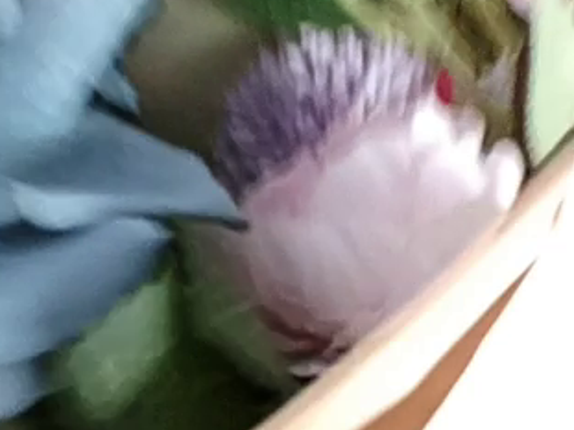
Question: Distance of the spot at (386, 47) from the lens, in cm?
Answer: 12

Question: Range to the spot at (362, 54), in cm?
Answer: 12

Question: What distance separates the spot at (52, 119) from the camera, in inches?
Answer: 3

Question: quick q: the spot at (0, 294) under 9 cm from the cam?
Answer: Yes

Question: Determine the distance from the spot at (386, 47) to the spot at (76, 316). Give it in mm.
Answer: 78

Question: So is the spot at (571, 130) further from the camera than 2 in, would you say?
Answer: Yes

